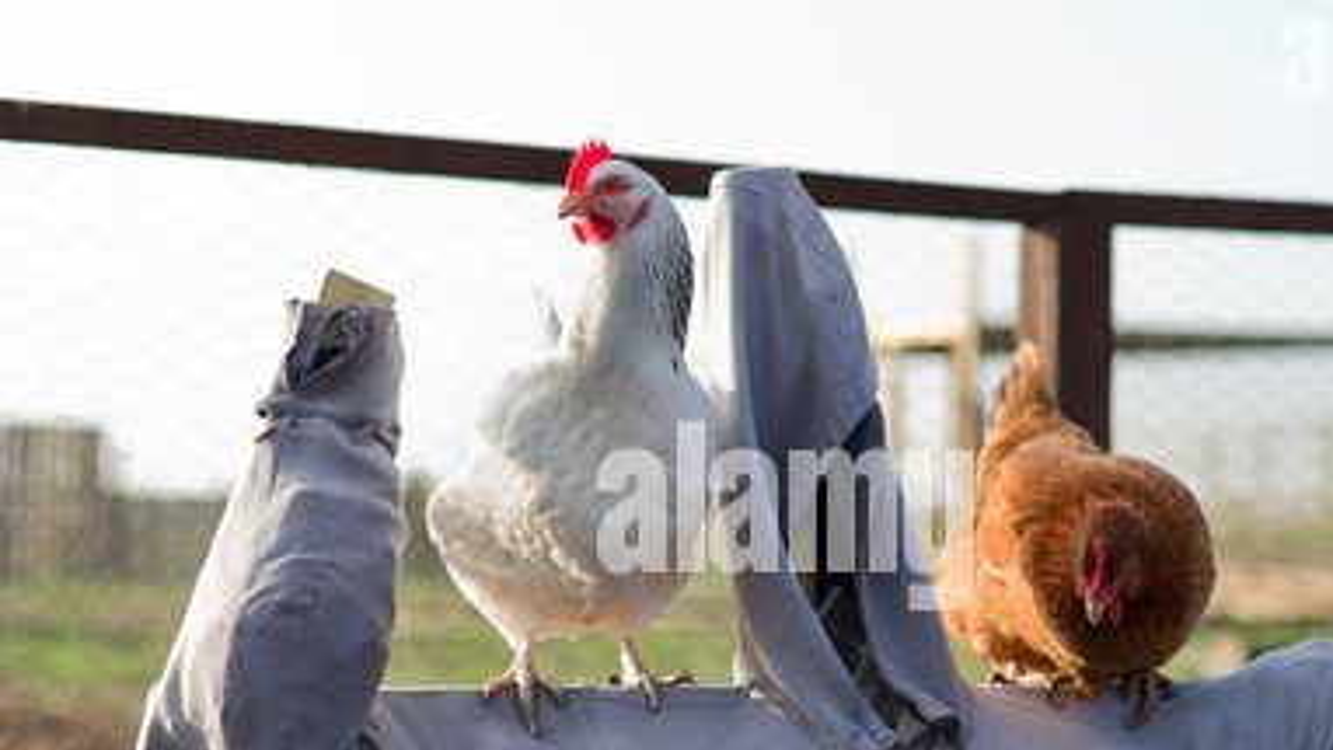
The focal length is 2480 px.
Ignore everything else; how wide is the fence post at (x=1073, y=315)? Approximately 0.11 metres
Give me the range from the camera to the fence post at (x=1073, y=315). Approximately 2.89 metres
